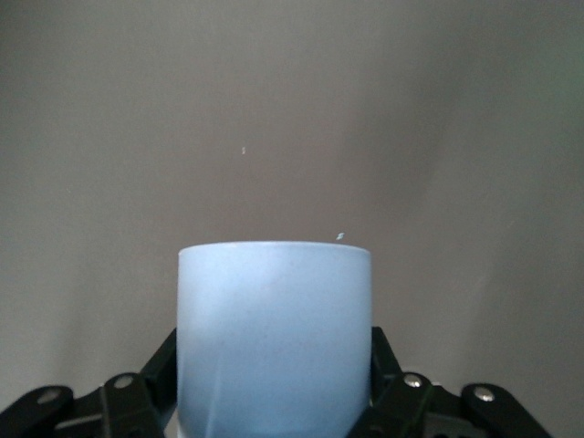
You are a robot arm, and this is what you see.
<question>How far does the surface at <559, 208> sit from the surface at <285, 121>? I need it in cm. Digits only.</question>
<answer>36.8</answer>
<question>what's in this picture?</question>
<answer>a pale, smooth cylindrical object that looks like a cup sits between two black gripper fingers, in front of a plain grayish-brown surface.</answer>
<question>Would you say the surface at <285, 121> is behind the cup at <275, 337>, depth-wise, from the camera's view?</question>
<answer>Yes</answer>
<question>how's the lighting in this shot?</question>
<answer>it's fairly dim and soft, with faint shadows across the background.</answer>
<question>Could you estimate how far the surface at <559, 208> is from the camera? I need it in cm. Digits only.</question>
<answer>45.0</answer>
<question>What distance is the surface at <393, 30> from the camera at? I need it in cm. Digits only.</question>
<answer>41.0</answer>
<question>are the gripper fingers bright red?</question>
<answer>no, they're black</answer>
